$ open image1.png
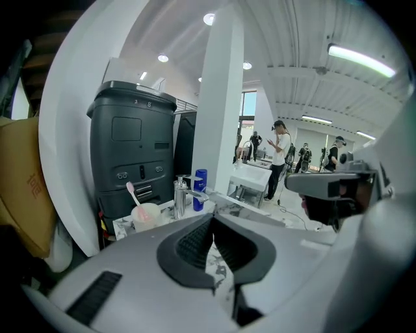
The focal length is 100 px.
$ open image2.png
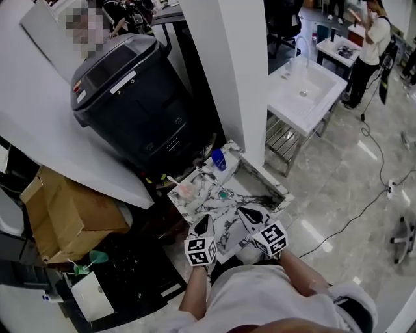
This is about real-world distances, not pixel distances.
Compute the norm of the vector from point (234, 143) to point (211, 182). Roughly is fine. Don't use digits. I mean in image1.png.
Three hundred twenty-four millimetres

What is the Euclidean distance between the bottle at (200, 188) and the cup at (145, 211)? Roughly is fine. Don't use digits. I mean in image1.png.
Two hundred four millimetres

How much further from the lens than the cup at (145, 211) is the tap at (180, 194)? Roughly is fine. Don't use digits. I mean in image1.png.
Seventy-five millimetres

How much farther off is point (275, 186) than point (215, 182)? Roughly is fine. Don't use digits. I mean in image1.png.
One thousand one hundred eighty-four millimetres

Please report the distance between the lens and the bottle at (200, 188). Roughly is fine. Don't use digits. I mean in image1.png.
Three hundred sixty-nine millimetres

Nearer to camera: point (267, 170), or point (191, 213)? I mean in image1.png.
Point (191, 213)

